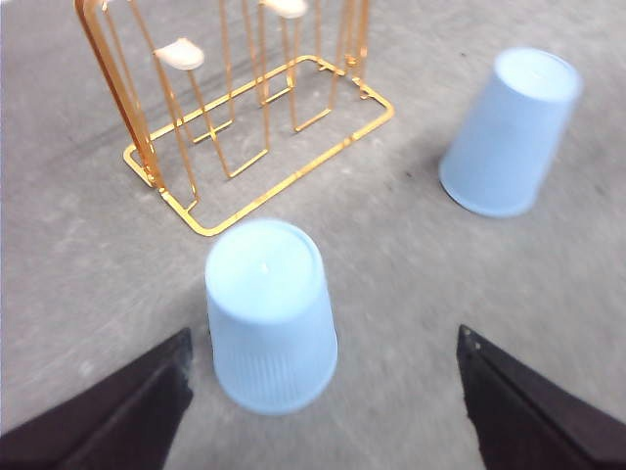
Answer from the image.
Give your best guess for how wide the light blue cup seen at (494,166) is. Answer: Looks like 71 mm.
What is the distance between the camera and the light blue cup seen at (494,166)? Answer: Close to 343 mm.
